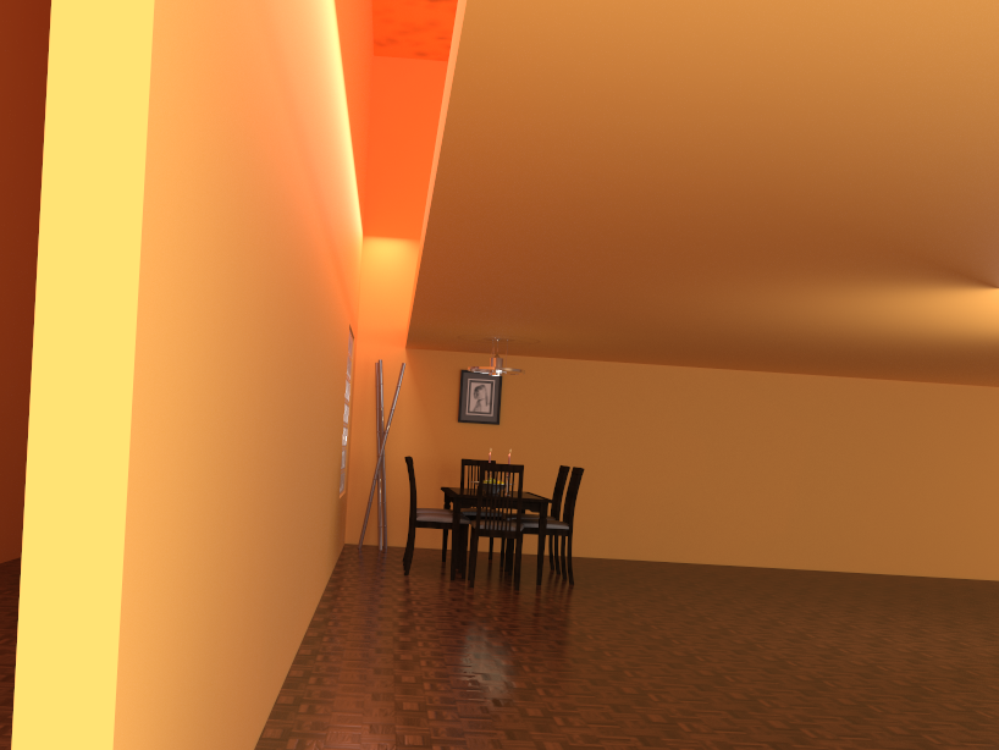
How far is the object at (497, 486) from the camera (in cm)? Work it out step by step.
Edge pixels: (467, 488), (513, 487)
Actual span ≈ 32.8 cm
Apparent span = √((513 - 467)² + (488 - 487)²) = 46 px
Focal length ≈ 1080 px
Distance from the camera = focal length × actual span / apparent span = 1080 × 32.8 / 46 = 770.1 cm
